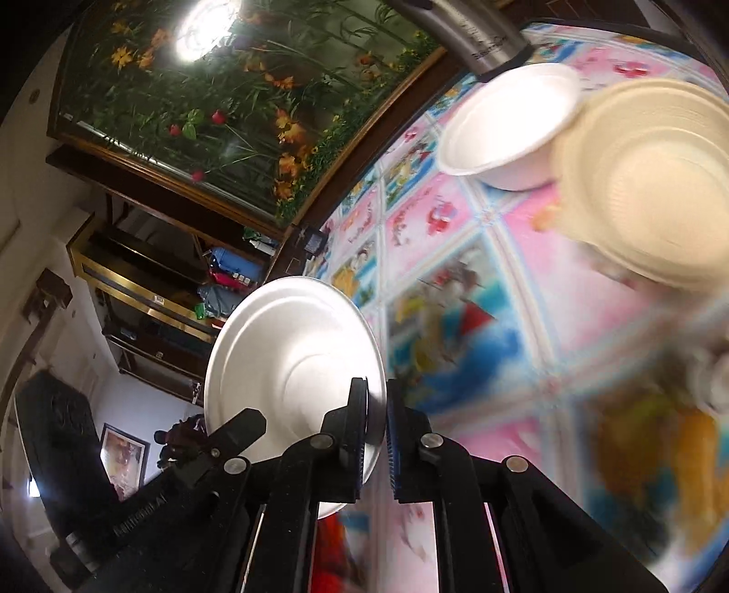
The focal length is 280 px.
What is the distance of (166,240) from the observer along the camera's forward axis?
6.412 feet

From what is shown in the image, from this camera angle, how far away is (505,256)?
187mm

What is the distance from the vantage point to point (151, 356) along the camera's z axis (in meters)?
2.894

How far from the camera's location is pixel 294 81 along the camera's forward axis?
880 mm

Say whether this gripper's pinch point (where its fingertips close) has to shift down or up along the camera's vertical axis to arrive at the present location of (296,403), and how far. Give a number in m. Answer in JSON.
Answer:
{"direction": "down", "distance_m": 0.021}

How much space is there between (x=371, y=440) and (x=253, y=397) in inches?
4.10

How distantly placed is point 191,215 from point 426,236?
172.7cm

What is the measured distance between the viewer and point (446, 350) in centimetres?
20.3

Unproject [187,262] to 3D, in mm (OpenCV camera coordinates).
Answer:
(-1604, -448, 2038)

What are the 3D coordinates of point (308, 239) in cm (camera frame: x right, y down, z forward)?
(-13.9, -16.3, 59.2)

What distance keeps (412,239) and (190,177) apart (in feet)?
5.127

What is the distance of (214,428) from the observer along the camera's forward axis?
0.503ft

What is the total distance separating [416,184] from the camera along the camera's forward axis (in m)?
0.355

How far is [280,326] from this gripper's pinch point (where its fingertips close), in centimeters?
7.5

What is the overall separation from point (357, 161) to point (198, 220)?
1.067 m

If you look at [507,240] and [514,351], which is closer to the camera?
[514,351]

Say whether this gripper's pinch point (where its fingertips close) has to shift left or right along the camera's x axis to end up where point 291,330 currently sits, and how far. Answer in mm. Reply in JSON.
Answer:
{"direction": "left", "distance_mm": 51}

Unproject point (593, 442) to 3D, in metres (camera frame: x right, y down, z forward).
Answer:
(0.106, 0.061, 0.092)

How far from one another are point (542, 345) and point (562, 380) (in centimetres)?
2.5

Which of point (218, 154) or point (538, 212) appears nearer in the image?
point (538, 212)

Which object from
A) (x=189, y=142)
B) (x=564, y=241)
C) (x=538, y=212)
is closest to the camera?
(x=564, y=241)

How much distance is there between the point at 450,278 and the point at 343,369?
12.7 centimetres

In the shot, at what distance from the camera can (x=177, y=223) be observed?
1361 mm

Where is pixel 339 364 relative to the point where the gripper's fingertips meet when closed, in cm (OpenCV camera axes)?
(-1.9, -0.8, 2.7)

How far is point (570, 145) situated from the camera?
0.111m

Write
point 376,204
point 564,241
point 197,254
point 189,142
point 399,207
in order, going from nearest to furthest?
point 564,241 < point 399,207 < point 376,204 < point 189,142 < point 197,254

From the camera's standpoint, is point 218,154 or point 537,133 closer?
point 537,133
